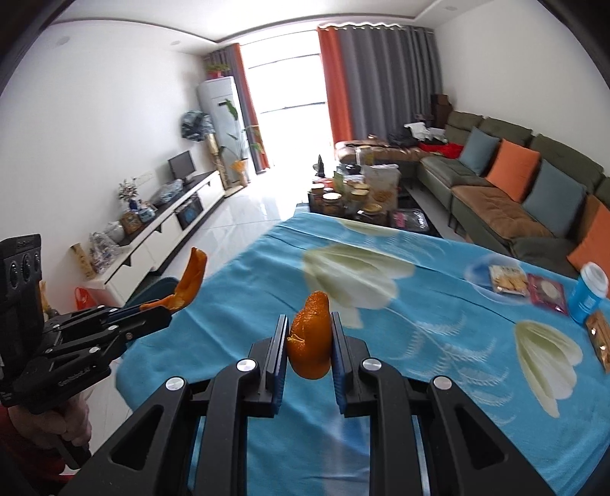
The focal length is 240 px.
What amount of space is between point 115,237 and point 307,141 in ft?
10.194

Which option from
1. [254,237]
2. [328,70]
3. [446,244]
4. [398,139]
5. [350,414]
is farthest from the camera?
[328,70]

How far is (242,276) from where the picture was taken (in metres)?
0.340

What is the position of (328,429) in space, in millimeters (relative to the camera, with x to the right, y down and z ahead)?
(19, 140, 161)

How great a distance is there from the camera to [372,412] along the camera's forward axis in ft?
0.213

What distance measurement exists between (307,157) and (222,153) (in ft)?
4.598

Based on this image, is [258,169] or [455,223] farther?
[258,169]

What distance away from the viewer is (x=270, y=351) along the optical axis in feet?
0.296

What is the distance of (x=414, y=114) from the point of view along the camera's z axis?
2.698 meters

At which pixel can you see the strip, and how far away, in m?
(191, 281), 0.170 m

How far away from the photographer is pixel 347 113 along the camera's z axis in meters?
2.871

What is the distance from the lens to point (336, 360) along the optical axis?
0.285ft

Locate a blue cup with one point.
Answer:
[589, 294]

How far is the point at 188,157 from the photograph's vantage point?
2412 mm

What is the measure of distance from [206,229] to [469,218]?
2.301 meters

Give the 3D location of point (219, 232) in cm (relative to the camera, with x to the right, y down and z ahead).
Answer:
(-85.5, -30.8, 215.6)

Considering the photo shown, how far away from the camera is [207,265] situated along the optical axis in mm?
1731

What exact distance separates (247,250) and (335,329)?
31.8cm

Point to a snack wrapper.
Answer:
(601, 336)

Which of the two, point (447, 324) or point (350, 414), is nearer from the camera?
point (350, 414)
